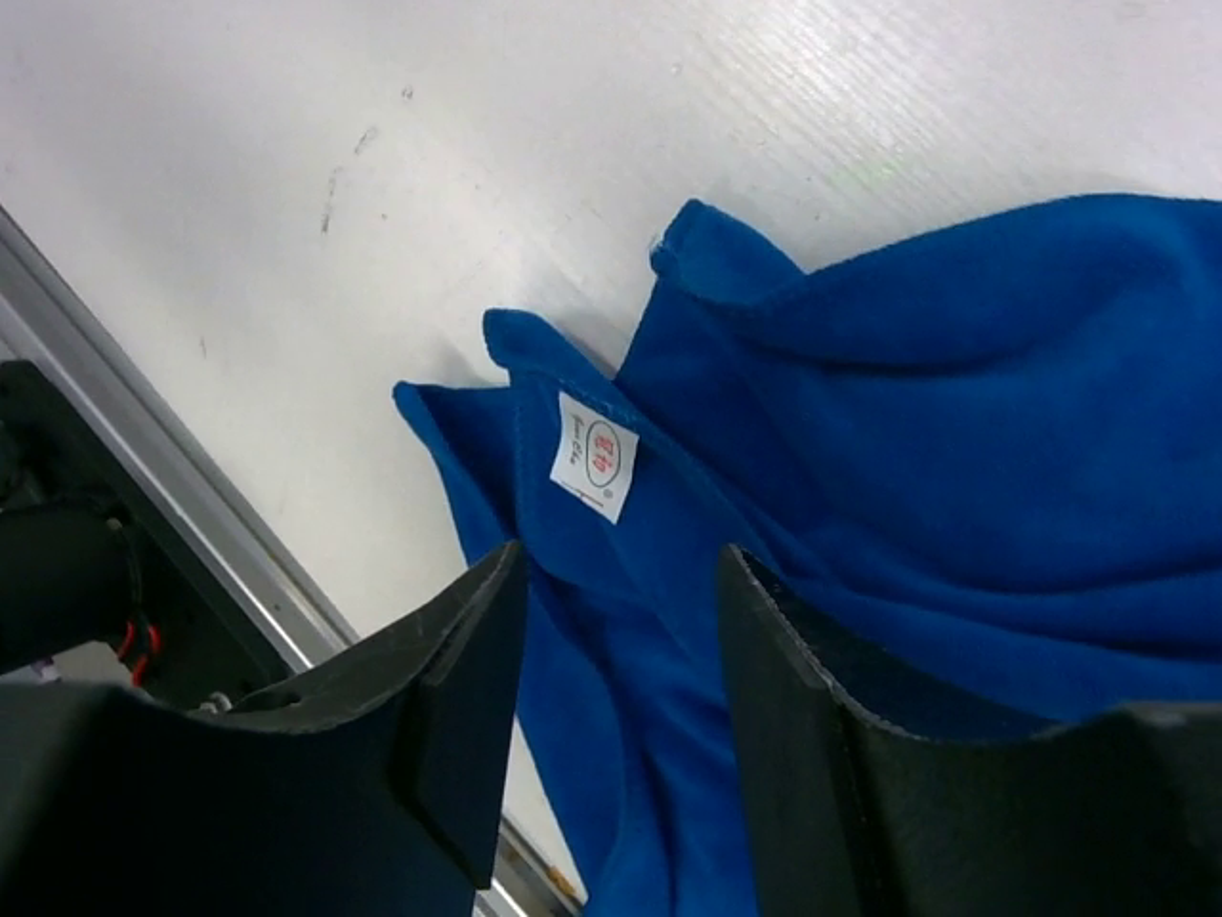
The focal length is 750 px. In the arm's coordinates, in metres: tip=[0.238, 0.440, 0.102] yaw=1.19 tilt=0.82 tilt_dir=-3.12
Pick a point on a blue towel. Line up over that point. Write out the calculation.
Blue towel: at (957, 428)
Spot straight below the gripper: (706, 509)
Offset right in the picture ≈ 0.062 m
Offset up in the picture ≈ 0.024 m
Picture right, in the arm's axes = (cos(yaw), sin(yaw)) = (cos(1.19), sin(1.19)) = (0.372, 0.928)
Picture up, in the arm's axes = (-sin(yaw), cos(yaw)) = (-0.928, 0.372)
Move = offset right × picture right + offset up × picture up = 0.062 × (0.372, 0.928) + 0.024 × (-0.928, 0.372) = (0.001, 0.066) m
Target = tip + move = (0.238, 0.440) + (0.001, 0.066) = (0.239, 0.506) m
Distance to move = √(0.001² + 0.066²) = 0.066 m
Already lined up (within 0.02 m)? 0.066 ≥ 0.02, so no
